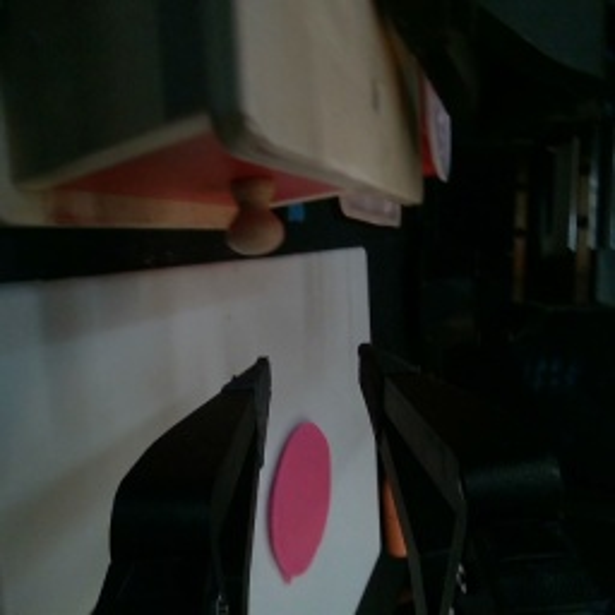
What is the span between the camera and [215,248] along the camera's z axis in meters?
0.187

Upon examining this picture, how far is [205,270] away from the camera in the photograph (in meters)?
0.180

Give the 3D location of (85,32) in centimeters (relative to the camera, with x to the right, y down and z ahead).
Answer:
(-5.2, -4.8, 8.6)

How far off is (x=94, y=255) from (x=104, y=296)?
1.1 centimetres

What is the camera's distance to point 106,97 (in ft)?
0.279

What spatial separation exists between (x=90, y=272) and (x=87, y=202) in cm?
1.9

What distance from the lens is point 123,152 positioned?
8.7 centimetres

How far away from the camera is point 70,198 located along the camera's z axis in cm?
12.0

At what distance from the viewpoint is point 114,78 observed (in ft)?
0.273

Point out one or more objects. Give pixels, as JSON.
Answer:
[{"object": "drawer knob", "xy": [251, 231]}]

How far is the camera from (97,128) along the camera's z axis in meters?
0.088

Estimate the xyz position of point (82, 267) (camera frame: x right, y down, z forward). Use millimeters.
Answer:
(-79, -11, 131)

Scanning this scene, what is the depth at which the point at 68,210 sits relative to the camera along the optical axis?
4.71 inches
